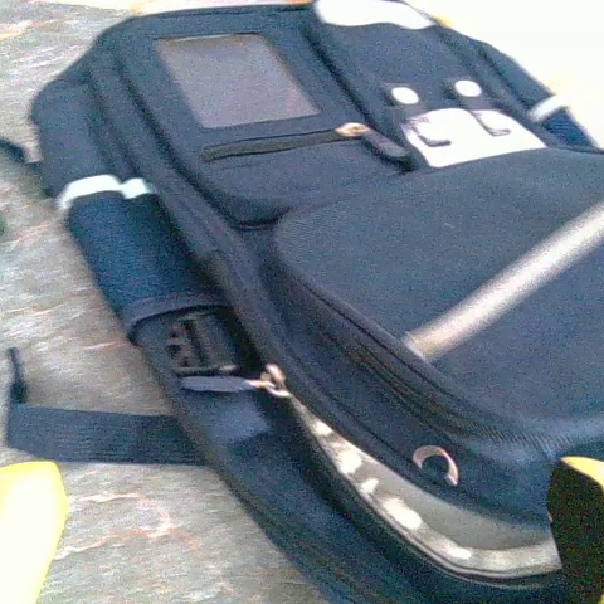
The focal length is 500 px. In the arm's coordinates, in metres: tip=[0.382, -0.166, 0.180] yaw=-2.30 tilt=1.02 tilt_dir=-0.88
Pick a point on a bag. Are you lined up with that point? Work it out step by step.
Bag: pixel (397, 296)
Going straight down, the gripper lands at: (223, 557)
Offset right in the picture ~ 0.053 m
Offset up in the picture ~ 0.086 m
Picture right, in the arm's axes = (cos(yaw), sin(yaw)) = (cos(-2.30), sin(-2.30)) = (-0.666, -0.746)
Picture up, in the arm's axes = (-sin(yaw), cos(yaw)) = (0.746, -0.666)
Move = offset right * picture right + offset up * picture up = 0.053 * (-0.666, -0.746) + 0.086 * (0.746, -0.666) = (0.029, -0.097) m
Target = tip + move = (0.382, -0.166) + (0.029, -0.097) = (0.411, -0.263) m
Distance to move = sqrt(0.029**2 + (-0.097)**2) = 0.101 m
Lined up (within 0.02 m)? 0.101 >= 0.02, so no
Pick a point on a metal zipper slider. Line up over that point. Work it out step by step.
Metal zipper slider: pixel (380, 144)
Going straight down, the gripper lands at: (223, 557)
Offset right in the picture ~ 0.068 m
Offset up in the picture ~ 0.210 m
Picture right, in the arm's axes = (cos(yaw), sin(yaw)) = (cos(-2.30), sin(-2.30)) = (-0.666, -0.746)
Picture up, in the arm's axes = (-sin(yaw), cos(yaw)) = (0.746, -0.666)
Move = offset right * picture right + offset up * picture up = 0.068 * (-0.666, -0.746) + 0.210 * (0.746, -0.666) = (0.111, -0.191) m
Target = tip + move = (0.382, -0.166) + (0.111, -0.191) = (0.493, -0.357) m
Distance to move = sqrt(0.111**2 + (-0.191)**2) = 0.221 m
Lined up before the move (within 0.02 m)? 0.221 >= 0.02, so no
